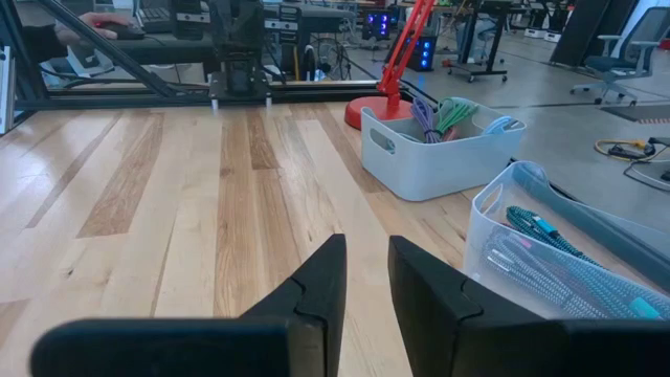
Pixel x=600, y=115 — depth?
Roughly 3.83 metres.
Pixel x=448, y=269 or pixel x=510, y=127: which one is nearer the camera?
Pixel x=448, y=269.
Depth of pixel x=605, y=24 from the viewer?
Roughly 4.64 metres.
Which one is closer up, pixel x=552, y=136 or pixel x=527, y=102?
Pixel x=552, y=136.
Pixel x=554, y=106 and pixel x=448, y=269: distance?
Roughly 4.90 metres.
Can you estimate how far pixel x=527, y=102 is from pixel x=510, y=127?
Roughly 4.36 metres.
2 metres — is pixel x=554, y=106 closer than that to the camera?
No.
dist pixel x=552, y=136 to pixel x=600, y=115?
Roughly 1.14 metres.
